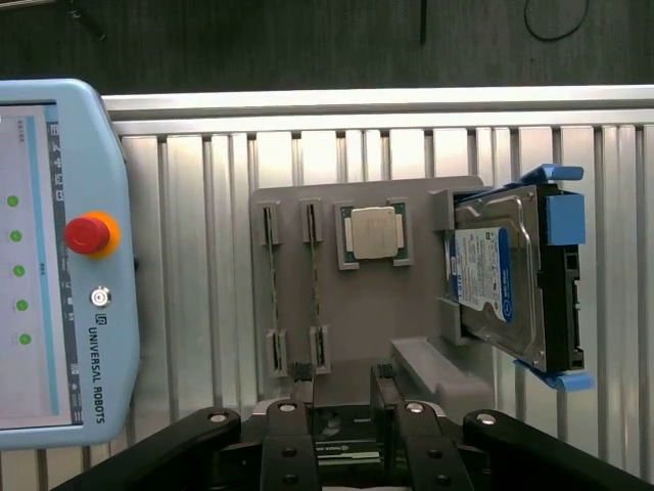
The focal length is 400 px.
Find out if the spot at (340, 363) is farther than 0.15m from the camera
Yes.
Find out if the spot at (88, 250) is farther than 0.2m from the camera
Yes.
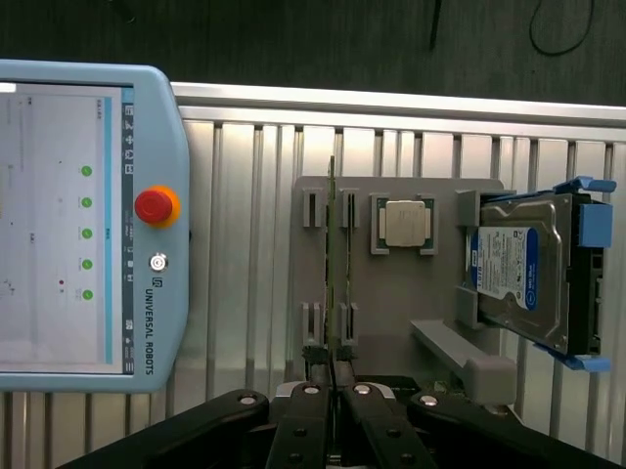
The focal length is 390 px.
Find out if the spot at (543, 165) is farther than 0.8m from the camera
No.
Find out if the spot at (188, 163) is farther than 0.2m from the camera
Yes.
